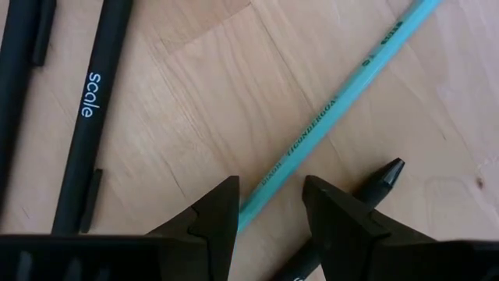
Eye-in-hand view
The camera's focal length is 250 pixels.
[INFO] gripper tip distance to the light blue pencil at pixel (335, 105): 4.2 centimeters
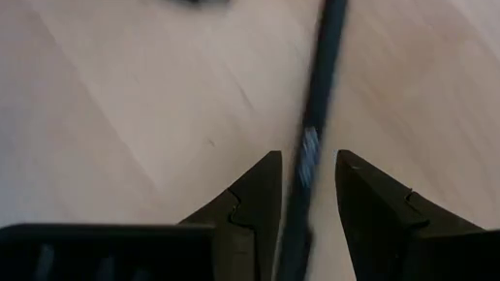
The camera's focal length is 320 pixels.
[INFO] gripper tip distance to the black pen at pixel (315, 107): 2.1 centimeters
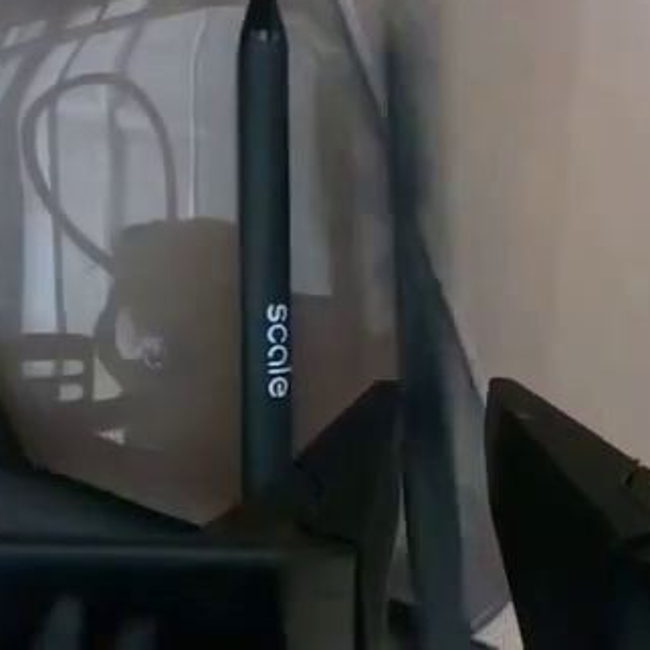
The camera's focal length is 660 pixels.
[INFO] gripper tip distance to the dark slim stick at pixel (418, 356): 3.9 centimeters
